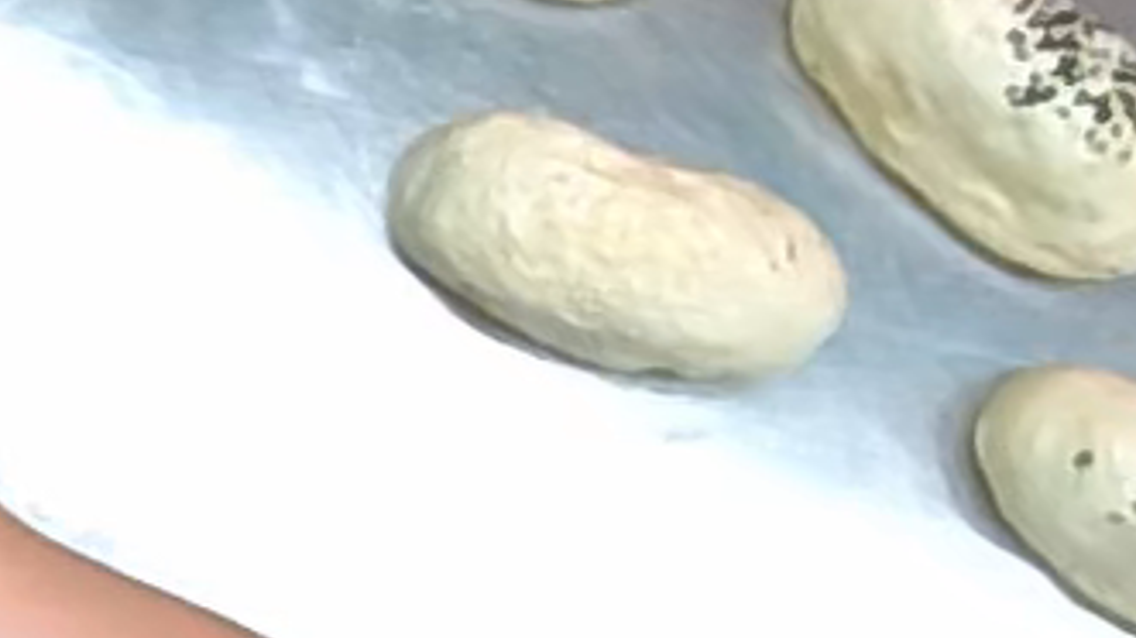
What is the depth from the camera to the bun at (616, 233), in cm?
44.8
